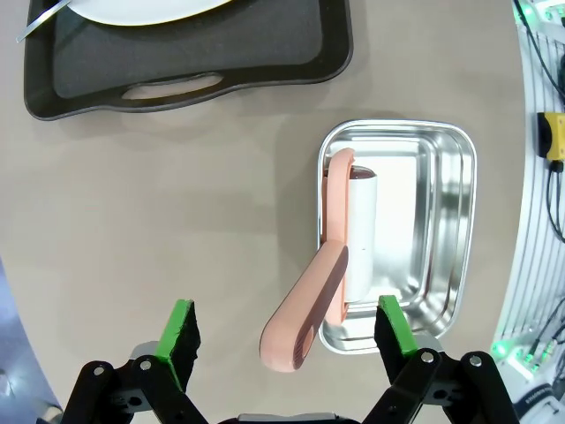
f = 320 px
Query: Of the spot at (162, 407) and the spot at (300, 162), which lies nearer to the camera?
Result: Of the spot at (162, 407) and the spot at (300, 162), the one in front from the camera's view is the spot at (162, 407).
Query: What is the distance between the camera and the spot at (275, 391)? Round it.
Result: Along the camera's viewing axis, the spot at (275, 391) is 32 cm out.
Query: Taking depth into account, what's the distance between the spot at (13, 191) and the spot at (162, 407)? Round it.
Result: Measured in 3D, the distance from the spot at (13, 191) to the spot at (162, 407) is 31 cm.
